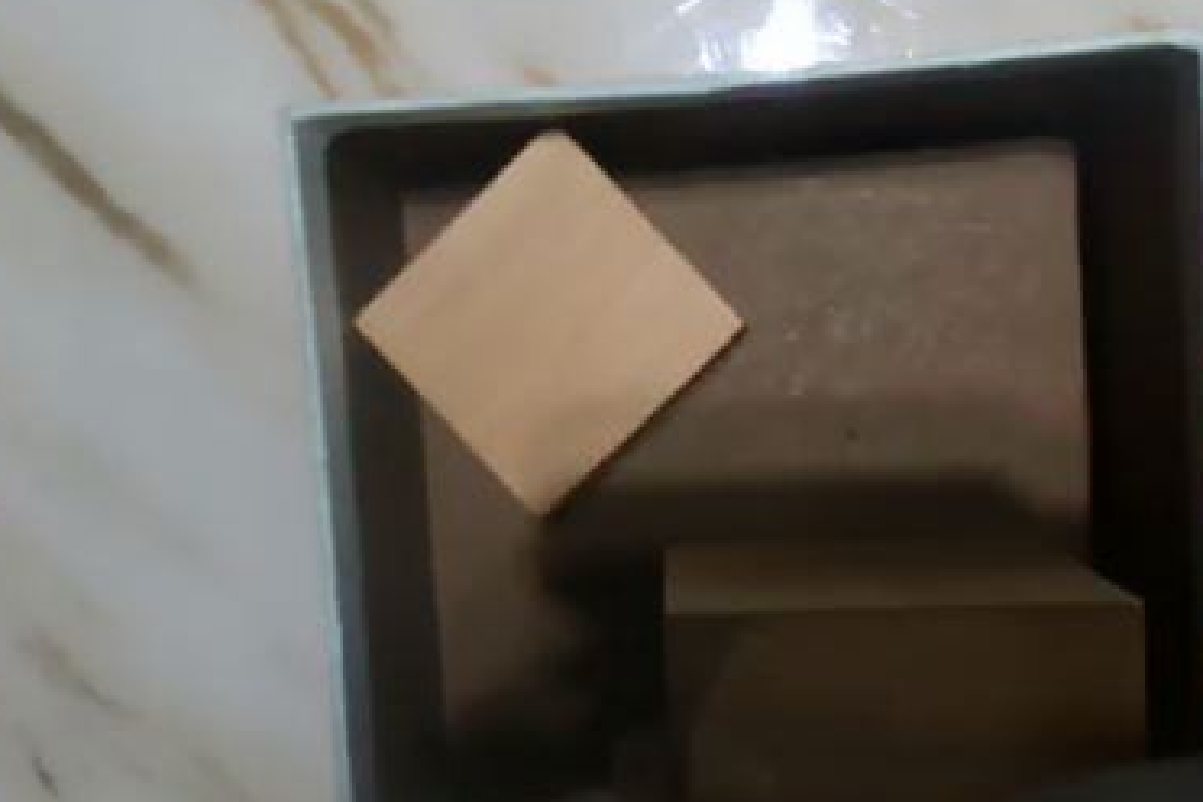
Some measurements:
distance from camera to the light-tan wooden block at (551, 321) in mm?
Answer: About 252 mm
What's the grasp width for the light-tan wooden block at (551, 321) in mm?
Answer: About 49 mm
